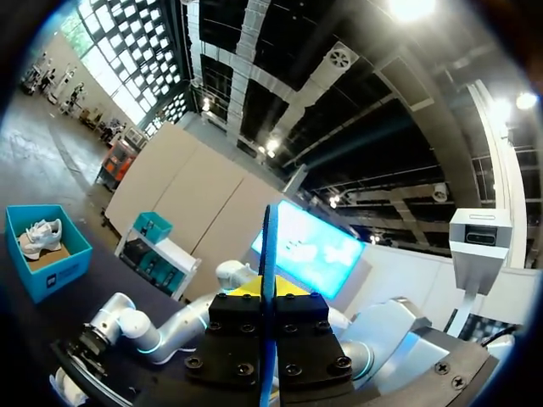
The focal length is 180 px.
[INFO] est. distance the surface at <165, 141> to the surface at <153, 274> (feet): 5.8
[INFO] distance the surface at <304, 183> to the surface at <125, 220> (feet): 24.7
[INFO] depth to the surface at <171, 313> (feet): 2.2
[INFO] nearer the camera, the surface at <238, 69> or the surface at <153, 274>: surface at <153, 274>
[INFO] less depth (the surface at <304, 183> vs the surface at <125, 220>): surface at <125, 220>
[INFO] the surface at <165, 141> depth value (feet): 6.9
